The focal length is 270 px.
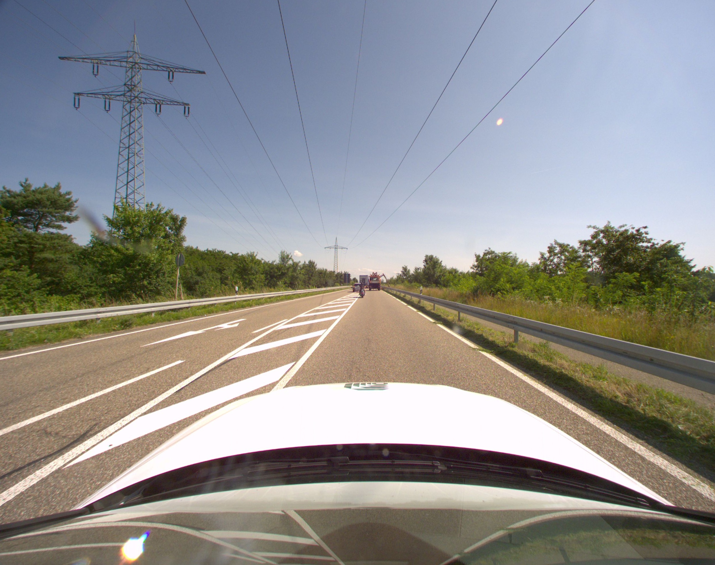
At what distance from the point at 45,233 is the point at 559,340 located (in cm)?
4046

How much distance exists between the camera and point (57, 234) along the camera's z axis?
26747 mm

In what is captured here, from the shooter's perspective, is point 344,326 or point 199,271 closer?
point 344,326

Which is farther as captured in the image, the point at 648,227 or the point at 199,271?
the point at 199,271

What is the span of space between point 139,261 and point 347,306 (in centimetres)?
1174

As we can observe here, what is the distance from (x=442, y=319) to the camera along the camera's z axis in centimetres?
1060

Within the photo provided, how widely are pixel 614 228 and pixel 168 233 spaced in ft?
101

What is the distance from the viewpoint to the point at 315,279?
67274 mm

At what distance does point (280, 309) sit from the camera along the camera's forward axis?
15.4 metres

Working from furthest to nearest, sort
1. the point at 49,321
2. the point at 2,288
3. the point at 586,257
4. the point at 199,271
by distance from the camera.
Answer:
the point at 199,271, the point at 586,257, the point at 2,288, the point at 49,321

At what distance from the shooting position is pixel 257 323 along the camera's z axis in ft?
34.1

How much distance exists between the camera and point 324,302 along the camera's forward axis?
68.4 ft

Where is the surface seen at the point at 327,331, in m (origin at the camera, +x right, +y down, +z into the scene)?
(-1.10, 1.57, 8.38)

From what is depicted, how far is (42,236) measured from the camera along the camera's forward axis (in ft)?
83.8

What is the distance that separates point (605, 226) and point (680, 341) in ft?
54.2

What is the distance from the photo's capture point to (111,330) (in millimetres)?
8458

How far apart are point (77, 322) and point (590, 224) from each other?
2771cm

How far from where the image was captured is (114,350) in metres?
6.17

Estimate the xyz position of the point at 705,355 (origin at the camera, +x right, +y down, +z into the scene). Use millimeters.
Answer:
(6644, 1418, 5181)

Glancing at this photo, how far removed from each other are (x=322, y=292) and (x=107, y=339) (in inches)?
1246

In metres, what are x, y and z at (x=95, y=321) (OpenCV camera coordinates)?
(-8.37, 1.26, 8.37)

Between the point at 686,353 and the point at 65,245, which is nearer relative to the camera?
the point at 686,353

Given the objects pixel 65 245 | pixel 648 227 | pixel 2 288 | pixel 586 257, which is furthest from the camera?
pixel 65 245
